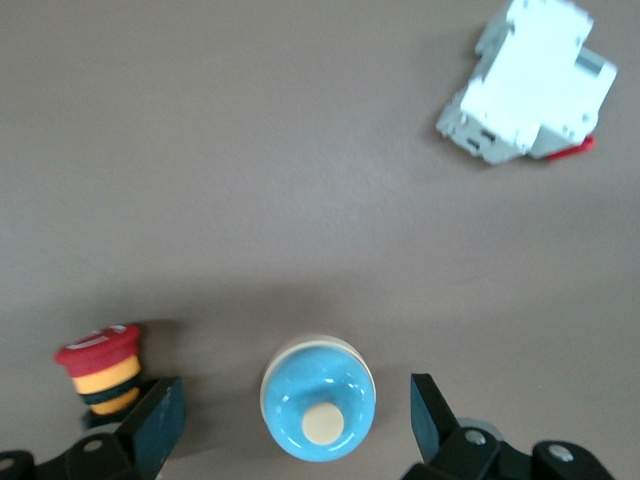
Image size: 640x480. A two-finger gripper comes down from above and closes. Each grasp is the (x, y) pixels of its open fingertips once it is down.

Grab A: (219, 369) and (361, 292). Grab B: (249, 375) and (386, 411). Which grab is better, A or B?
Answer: B

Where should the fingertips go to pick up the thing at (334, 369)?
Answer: [[245, 405], [392, 378]]

